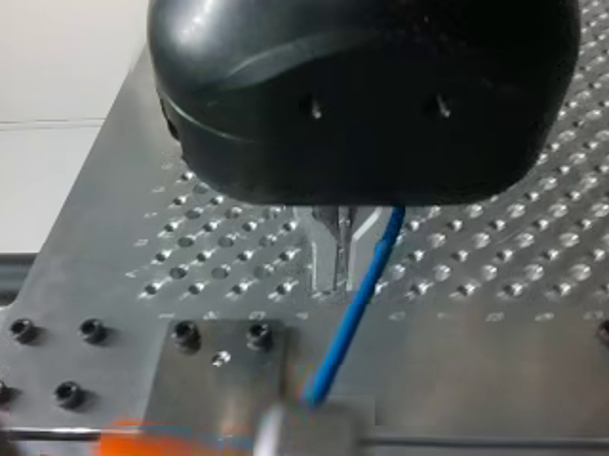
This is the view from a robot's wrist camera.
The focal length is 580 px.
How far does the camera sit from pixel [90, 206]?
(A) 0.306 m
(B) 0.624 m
(A)
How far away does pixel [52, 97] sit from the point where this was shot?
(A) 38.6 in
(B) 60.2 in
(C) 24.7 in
(B)
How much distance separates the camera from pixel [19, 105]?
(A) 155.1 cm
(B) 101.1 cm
(A)
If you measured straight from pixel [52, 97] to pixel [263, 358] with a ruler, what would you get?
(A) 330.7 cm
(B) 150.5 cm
(B)
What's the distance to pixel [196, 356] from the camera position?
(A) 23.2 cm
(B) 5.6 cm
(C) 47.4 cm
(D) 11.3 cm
(A)
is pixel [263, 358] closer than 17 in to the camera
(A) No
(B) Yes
(B)
